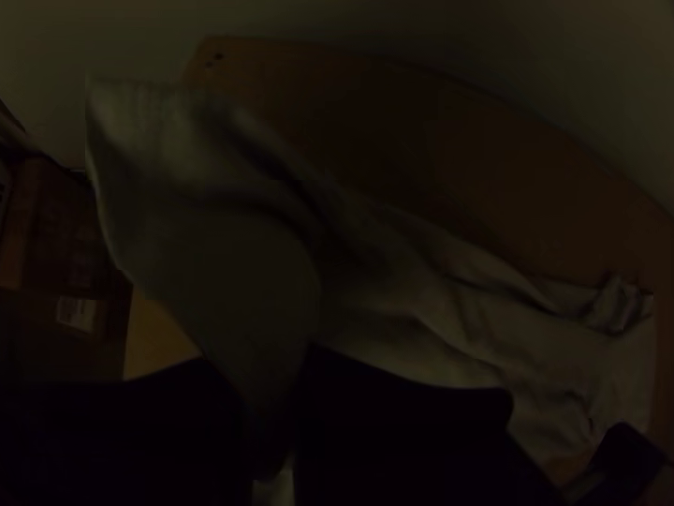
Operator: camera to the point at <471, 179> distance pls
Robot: about 0.259 metres
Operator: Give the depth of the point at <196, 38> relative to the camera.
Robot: about 0.252 metres
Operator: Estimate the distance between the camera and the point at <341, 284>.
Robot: about 0.167 metres
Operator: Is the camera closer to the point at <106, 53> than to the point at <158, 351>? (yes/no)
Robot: no
